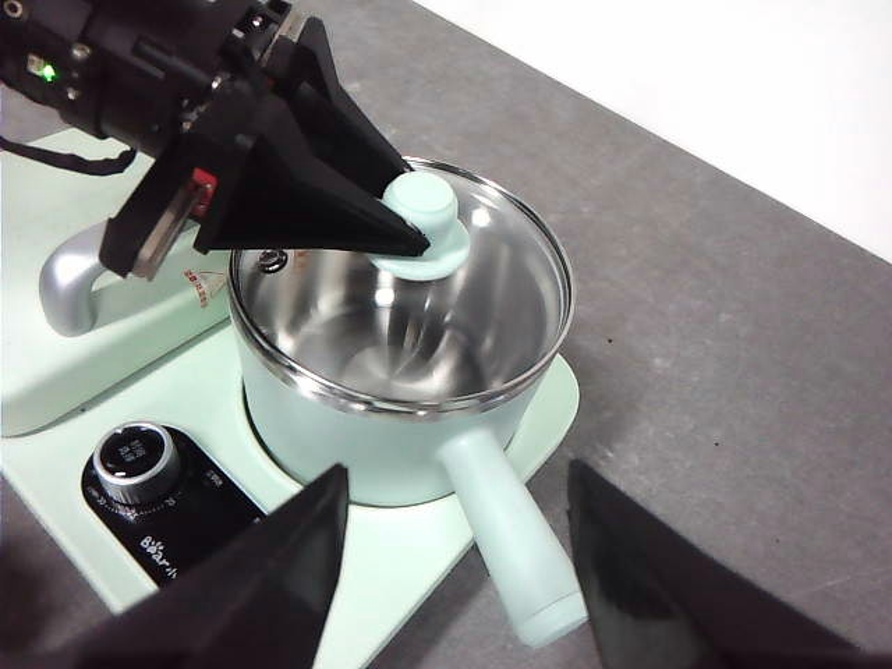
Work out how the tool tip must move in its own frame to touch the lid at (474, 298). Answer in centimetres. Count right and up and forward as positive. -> [0.9, -3.3, 21.7]
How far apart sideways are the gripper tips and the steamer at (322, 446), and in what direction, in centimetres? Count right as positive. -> -5.9
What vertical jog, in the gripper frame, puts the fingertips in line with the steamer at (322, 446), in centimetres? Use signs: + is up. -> -7.3
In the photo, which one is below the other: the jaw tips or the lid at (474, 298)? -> The jaw tips
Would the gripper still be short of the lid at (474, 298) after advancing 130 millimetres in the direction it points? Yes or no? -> Yes
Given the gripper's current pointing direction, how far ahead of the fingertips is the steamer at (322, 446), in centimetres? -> 13.3
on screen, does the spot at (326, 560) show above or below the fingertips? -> Below
